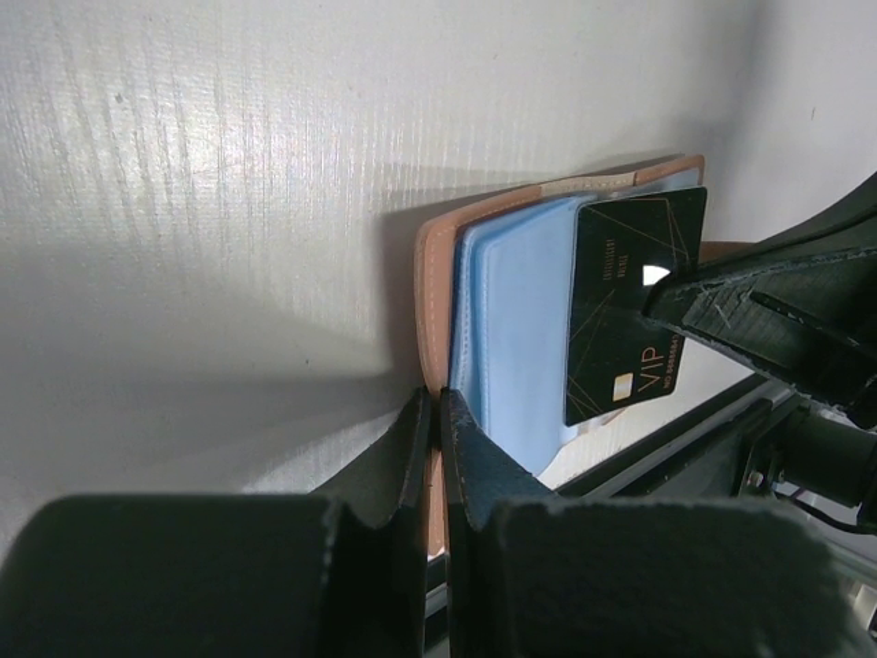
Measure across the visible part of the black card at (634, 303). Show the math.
Actual span ≈ 8.0 cm
Endpoints: (627, 405), (643, 196)
Apparent span = √((643 - 627)² + (405 - 196)²) = 210 px
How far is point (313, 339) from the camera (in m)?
0.12
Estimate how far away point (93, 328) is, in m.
0.09
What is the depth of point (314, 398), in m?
0.13
